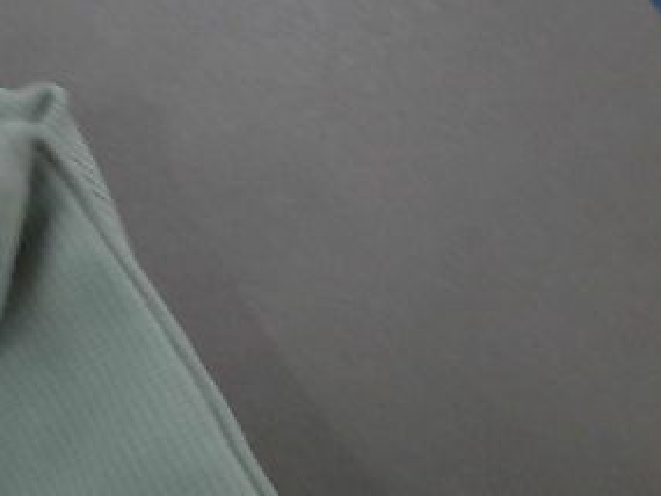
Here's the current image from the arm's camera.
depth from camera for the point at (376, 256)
about 24.6 centimetres
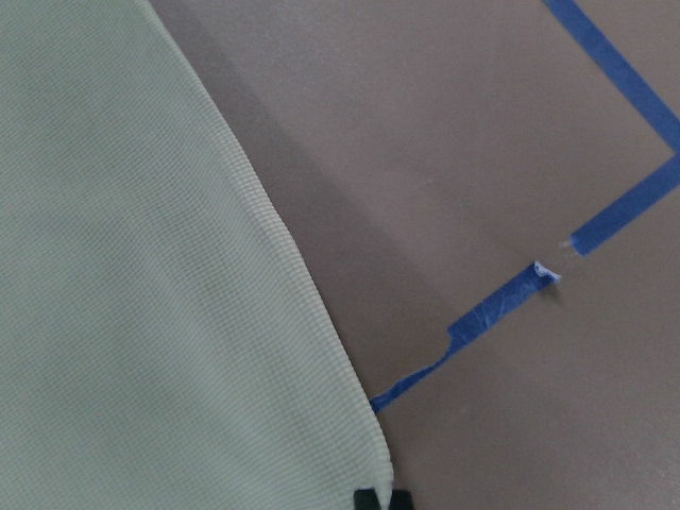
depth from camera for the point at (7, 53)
about 22.2 centimetres
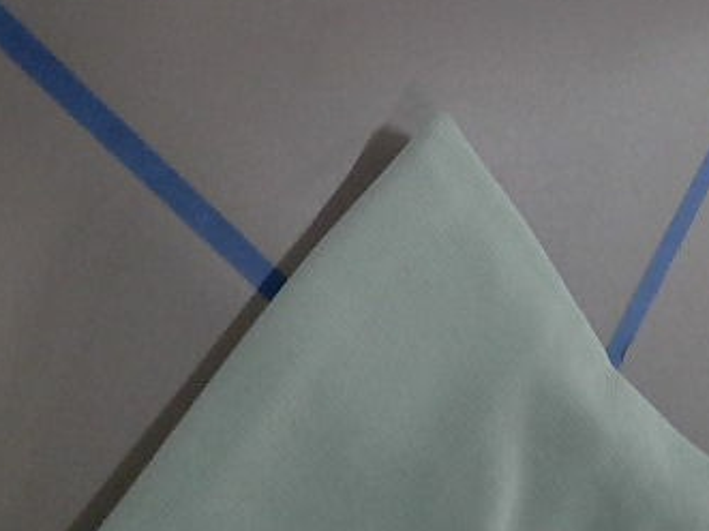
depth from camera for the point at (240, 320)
about 32.5 centimetres
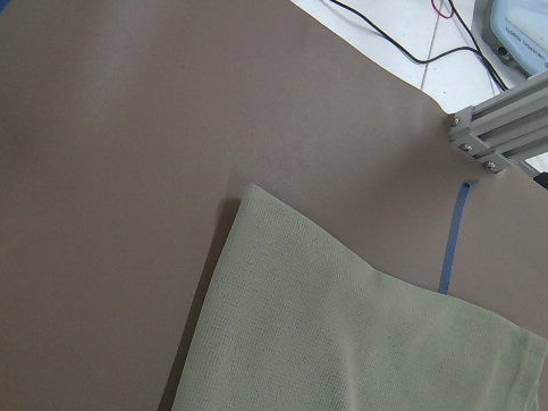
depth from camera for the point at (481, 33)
about 77.3 centimetres
